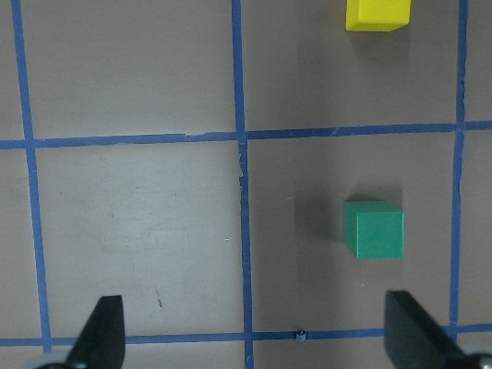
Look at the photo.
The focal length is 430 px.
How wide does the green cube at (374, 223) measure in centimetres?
around 6.1cm
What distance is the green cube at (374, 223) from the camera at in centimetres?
around 44.3cm
